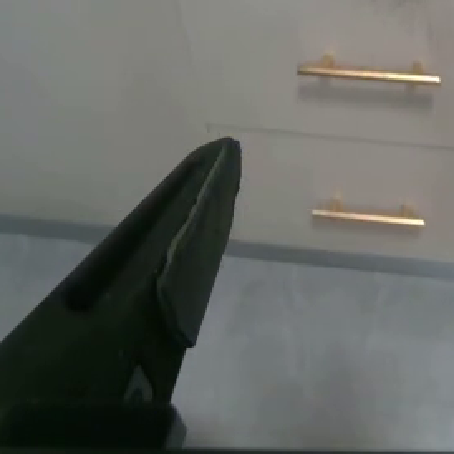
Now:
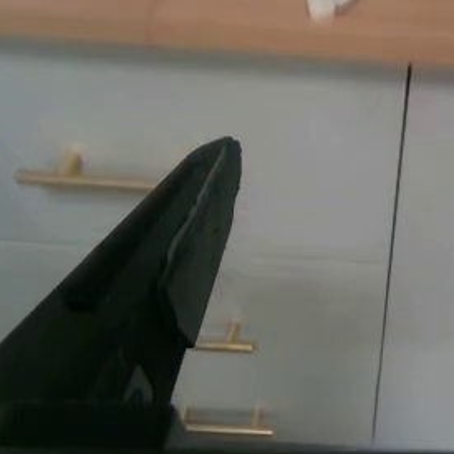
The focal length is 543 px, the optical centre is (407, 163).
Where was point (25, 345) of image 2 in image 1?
on the gripper
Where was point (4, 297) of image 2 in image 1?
[177, 60]
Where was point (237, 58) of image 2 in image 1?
out of view
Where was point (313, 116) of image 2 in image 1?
out of view
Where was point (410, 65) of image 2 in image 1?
out of view
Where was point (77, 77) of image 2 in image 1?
out of view
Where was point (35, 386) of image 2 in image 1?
on the gripper
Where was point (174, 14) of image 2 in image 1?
out of view
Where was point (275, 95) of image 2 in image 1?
out of view
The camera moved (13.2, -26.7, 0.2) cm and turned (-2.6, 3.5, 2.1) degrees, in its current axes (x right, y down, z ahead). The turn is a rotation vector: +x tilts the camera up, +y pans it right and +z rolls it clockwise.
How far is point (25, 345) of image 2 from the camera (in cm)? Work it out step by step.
Same point in image 1: it moves with the camera, so can't triangulate
Estimated depth ≈ 7.0 cm
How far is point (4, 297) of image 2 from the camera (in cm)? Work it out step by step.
Same point in image 1: (177, 60)
Lens distortion: too large to triangulate
Estimated depth ≈ 55.8 cm
